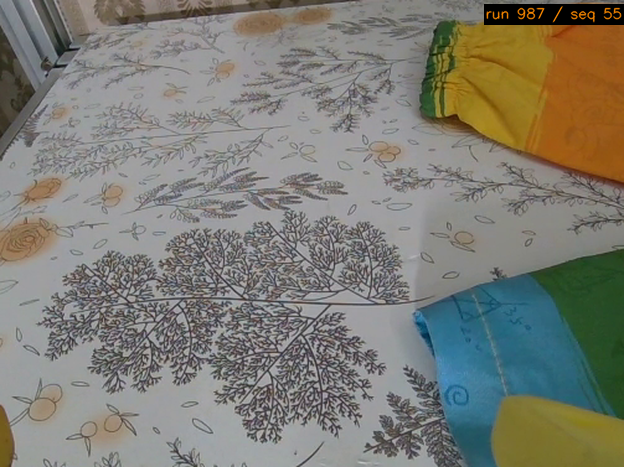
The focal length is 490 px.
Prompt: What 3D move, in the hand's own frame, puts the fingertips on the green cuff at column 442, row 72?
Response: right: 104 mm, up: 45 mm and forward: 202 mm

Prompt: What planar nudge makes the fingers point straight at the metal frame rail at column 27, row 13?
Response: left: 191 mm and up: 75 mm

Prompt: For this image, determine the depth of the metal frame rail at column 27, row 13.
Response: 418 mm

